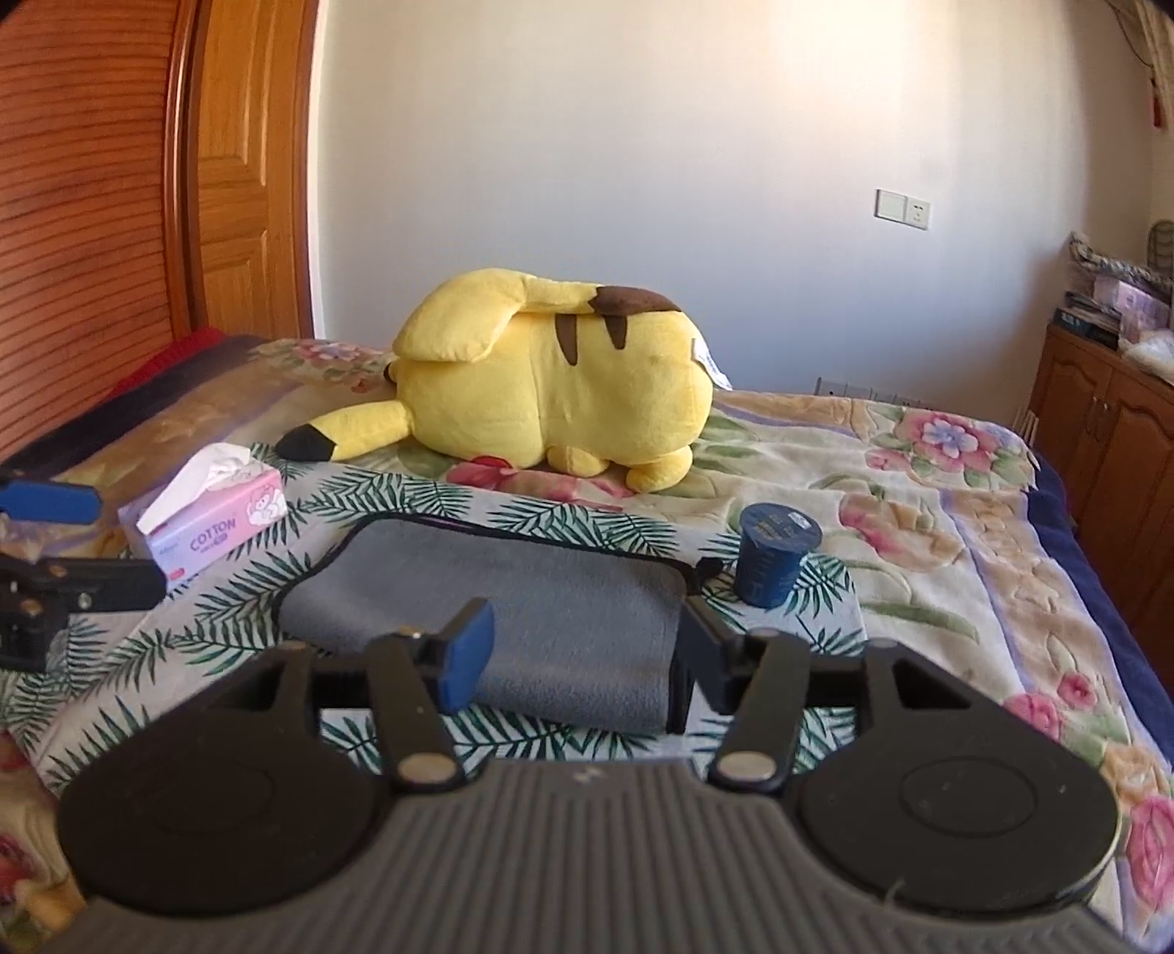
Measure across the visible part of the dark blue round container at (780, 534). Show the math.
Physical size ≈ 8.3 cm
Edge pixels: (774, 607), (782, 505)
Size in the image = √((782 − 774)² + (607 − 505)²) = 102 px
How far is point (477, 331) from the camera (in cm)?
57.1
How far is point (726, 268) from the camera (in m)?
1.427
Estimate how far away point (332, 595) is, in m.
0.361
